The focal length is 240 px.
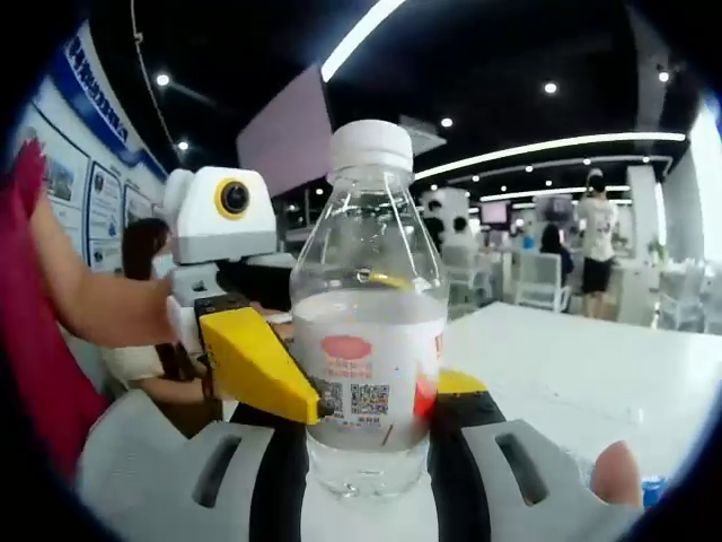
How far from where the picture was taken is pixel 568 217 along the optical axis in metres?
2.277

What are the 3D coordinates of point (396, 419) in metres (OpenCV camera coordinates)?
(0.010, 0.049, 0.066)

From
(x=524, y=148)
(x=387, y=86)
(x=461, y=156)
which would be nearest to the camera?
(x=387, y=86)

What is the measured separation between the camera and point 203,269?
11.8cm

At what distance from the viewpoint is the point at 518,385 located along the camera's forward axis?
1.358 feet

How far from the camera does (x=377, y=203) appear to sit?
0.074 meters

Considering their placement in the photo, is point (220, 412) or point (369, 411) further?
point (220, 412)

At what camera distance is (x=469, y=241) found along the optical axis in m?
2.785

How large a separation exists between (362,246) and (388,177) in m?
0.027

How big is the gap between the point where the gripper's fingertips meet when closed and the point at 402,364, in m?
0.069

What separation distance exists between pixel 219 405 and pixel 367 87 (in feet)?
9.880

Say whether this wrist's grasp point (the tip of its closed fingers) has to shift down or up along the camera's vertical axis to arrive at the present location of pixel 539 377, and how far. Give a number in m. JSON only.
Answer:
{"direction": "down", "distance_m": 0.211}

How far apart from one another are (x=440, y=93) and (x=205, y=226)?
3.137 meters

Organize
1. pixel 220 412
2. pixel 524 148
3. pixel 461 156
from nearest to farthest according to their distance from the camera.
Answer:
pixel 220 412 → pixel 524 148 → pixel 461 156

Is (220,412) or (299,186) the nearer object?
(220,412)

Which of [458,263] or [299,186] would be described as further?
[458,263]

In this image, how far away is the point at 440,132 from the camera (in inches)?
117.19

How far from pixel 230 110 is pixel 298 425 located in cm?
323.8

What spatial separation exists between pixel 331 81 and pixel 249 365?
2.907m

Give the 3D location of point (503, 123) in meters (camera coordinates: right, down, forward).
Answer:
(2.027, -2.102, 2.634)

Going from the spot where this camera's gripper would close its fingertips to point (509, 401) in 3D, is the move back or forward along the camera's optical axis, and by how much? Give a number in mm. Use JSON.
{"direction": "forward", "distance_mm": 243}

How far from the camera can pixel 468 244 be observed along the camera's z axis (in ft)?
9.068

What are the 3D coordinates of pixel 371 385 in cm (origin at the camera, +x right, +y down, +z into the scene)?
(0.2, 3.5, 6.4)

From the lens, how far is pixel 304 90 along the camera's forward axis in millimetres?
537

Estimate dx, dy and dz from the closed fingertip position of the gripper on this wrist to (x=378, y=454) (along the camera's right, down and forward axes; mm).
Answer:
(-7, 12, -61)

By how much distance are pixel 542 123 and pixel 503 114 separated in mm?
696

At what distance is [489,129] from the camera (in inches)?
113.01
